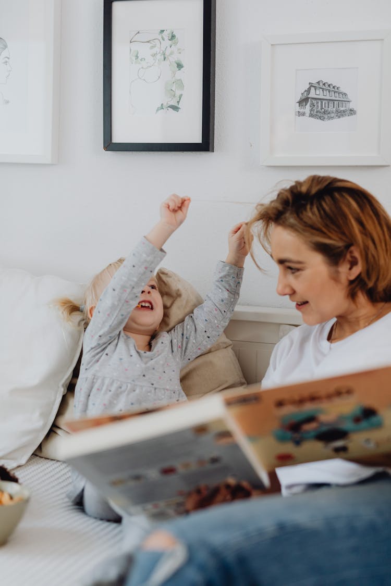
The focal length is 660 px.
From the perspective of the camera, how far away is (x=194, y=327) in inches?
58.9

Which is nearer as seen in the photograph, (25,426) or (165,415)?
(165,415)

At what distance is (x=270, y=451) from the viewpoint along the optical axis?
817mm

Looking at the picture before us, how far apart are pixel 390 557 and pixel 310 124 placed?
108 cm

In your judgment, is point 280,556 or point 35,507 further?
point 35,507

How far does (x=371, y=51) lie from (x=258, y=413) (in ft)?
3.50

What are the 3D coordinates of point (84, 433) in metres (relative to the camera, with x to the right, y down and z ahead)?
(-0.12, 0.15, 0.72)

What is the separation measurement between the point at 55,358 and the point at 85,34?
87cm

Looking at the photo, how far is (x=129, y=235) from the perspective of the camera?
1.77m

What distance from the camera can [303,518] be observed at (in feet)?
2.35

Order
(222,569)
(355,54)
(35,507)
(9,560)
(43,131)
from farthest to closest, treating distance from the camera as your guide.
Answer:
1. (43,131)
2. (355,54)
3. (35,507)
4. (9,560)
5. (222,569)

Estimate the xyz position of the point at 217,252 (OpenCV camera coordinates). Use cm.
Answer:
(6, -10, 171)

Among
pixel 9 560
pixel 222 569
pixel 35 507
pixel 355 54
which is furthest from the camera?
pixel 355 54

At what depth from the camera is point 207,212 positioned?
1696 mm

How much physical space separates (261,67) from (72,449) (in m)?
1.15

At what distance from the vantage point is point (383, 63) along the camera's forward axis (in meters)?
1.48

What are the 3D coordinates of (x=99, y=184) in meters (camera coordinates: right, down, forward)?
(-0.26, -0.29, 1.79)

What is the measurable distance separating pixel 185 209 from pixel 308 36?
0.53 metres

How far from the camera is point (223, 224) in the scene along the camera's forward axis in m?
1.69

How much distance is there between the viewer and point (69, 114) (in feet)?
5.88

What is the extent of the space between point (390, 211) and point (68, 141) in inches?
34.3

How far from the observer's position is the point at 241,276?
148cm

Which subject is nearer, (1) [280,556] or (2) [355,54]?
(1) [280,556]
